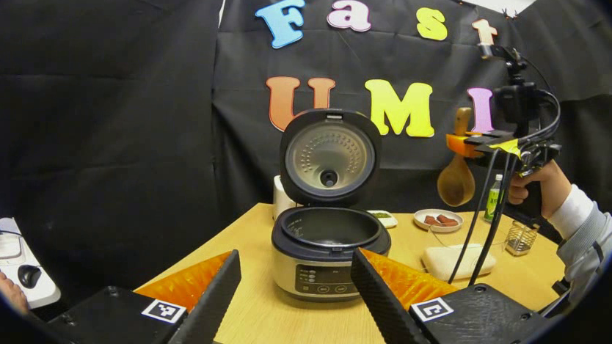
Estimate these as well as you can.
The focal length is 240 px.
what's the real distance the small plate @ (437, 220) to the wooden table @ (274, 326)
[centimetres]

Roughly 72.0 centimetres.

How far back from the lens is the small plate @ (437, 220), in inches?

It's about 30.5 inches away.

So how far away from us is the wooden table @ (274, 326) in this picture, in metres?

Estimated at 0.314 metres.

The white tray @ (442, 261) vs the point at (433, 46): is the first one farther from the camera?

no

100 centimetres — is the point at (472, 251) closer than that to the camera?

yes

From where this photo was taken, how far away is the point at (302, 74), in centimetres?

About 99.8 centimetres.

